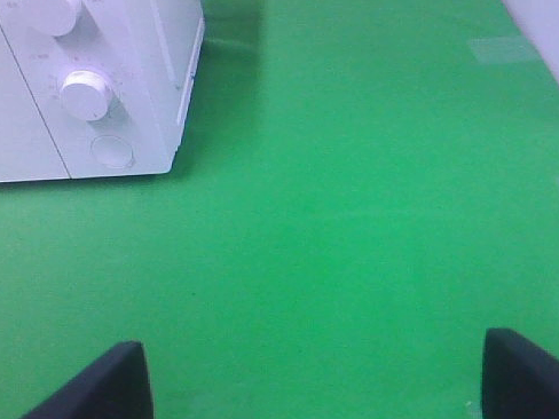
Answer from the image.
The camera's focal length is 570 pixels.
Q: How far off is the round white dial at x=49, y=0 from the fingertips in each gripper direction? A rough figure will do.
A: 167 mm to the left, 74 mm up, 323 mm forward
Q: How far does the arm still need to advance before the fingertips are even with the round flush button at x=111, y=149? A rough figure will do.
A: Approx. 395 mm
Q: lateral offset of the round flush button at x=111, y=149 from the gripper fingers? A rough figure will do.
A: 162 mm to the left
